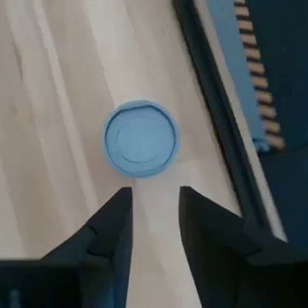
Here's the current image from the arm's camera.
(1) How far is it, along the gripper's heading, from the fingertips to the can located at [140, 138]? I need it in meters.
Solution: 0.124 m
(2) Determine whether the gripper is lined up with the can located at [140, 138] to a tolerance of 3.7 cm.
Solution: yes
